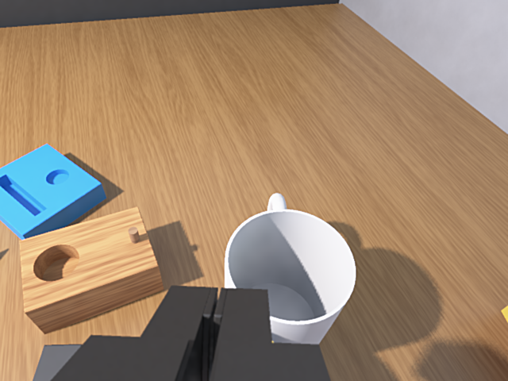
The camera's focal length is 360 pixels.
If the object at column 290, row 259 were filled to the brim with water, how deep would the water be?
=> Approx. 3.7 inches.
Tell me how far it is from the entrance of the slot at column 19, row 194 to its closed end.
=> Approx. 0.5 inches.
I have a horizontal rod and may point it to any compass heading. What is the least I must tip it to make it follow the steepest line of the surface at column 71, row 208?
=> Approx. 89 degrees.
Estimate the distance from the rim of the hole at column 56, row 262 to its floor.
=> Approx. 0.7 inches.
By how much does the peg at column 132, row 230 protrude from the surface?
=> Approx. 0.5 inches.
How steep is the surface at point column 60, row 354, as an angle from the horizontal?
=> Approx. 0 degrees.
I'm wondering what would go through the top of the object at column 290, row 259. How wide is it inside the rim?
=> Approx. 2.9 inches.
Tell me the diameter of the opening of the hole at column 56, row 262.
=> Approx. 1.2 inches.
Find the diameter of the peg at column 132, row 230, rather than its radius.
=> Approx. 0.3 inches.
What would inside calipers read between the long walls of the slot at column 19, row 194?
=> Approx. 0.4 inches.
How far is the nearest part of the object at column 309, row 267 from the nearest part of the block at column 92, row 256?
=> Approx. 2.2 inches.
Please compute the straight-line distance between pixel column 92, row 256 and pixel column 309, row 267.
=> Approx. 6.4 inches.
